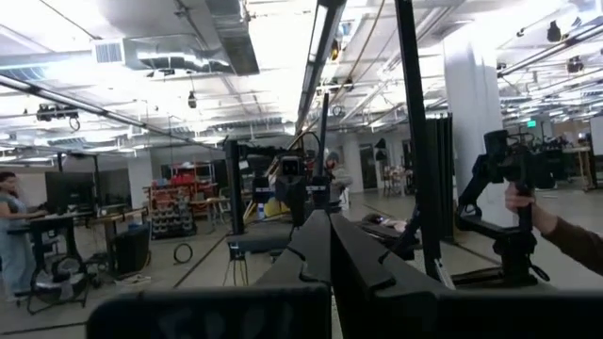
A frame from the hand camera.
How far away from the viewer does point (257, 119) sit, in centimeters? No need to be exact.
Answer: about 490 centimeters
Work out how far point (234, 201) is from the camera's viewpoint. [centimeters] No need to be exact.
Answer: about 121 centimeters
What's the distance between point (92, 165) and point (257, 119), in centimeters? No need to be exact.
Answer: about 259 centimeters
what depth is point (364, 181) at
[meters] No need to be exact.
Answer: about 4.39 meters
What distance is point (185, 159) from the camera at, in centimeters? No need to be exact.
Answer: about 474 centimeters
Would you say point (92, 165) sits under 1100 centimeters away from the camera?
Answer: yes
